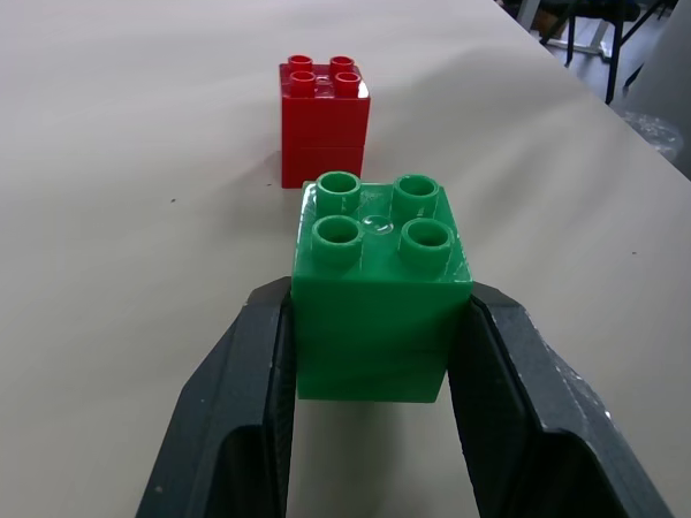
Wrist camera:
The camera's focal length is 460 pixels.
Q: Distance of the spot at 400,515 from camera < 150 millimetres? Return a boolean.
A: True
Q: If you measured straight from the spot at 305,152 to the spot at 560,258 with a ruler, what would you get?
A: 96 millimetres.
Q: Which is closest to the camera between the spot at 560,258 and the spot at 519,193?
A: The spot at 560,258.
Q: Give me the range from the camera to the spot at 347,108.
A: 159 millimetres.
Q: What depth would a depth sensor at the camera report for the spot at 384,242?
A: 90 millimetres.
Q: Distance from camera to the spot at 305,152: does it exceed 300 millimetres? Return a boolean.
A: False
Q: Estimate the distance between the camera and the spot at 282,475.
A: 73 millimetres.
